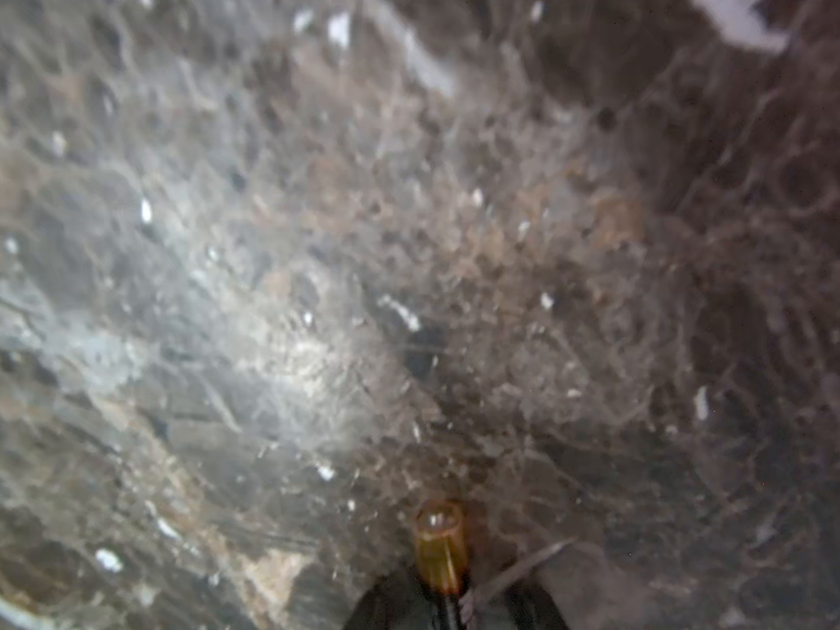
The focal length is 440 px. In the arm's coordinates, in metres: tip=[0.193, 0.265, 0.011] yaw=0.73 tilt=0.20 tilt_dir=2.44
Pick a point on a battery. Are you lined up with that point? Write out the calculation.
Battery: at (443, 561)
Spot straight below the gripper: (446, 614)
Error right in the picture: about 0.000 m
Error up in the picture: about 0.016 m
Picture right, in the arm's axes = (cos(yaw), sin(yaw)) = (cos(0.73), sin(0.73)) = (0.745, 0.667)
Picture up, in the arm's axes = (-sin(yaw), cos(yaw)) = (-0.667, 0.745)
Move = error right * picture right + error up * picture up = 0.000 * (0.745, 0.667) + 0.016 * (-0.667, 0.745) = (-0.011, 0.012) m
New position = tip + move = (0.193, 0.265) + (-0.011, 0.012) = (0.182, 0.277) m
Distance to move = sqrt((-0.011)^2 + 0.012^2) = 0.016 m
Lined up (within 0.02 m)? 0.016 < 0.02, so yes
